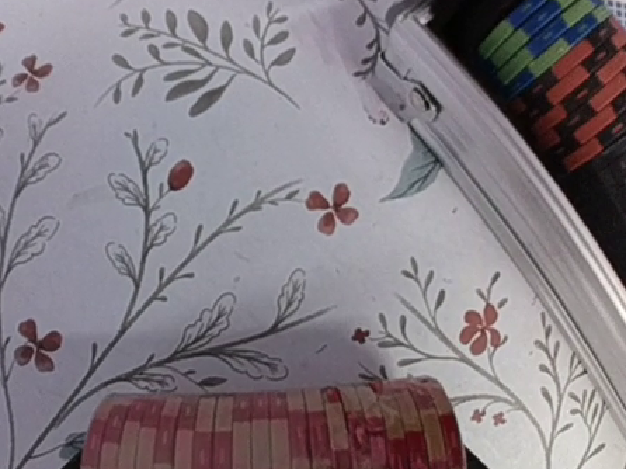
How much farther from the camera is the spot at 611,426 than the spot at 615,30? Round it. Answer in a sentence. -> It's 3 cm farther away.
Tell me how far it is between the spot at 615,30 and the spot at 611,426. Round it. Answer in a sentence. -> They're about 11 cm apart.
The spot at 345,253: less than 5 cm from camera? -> No
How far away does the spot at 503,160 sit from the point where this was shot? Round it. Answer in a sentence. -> The depth is 9 cm.
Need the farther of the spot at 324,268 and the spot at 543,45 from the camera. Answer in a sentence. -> That would be the spot at 324,268.
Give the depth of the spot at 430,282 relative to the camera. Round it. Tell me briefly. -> Depth: 12 cm.
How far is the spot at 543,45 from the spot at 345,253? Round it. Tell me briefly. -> 7 cm
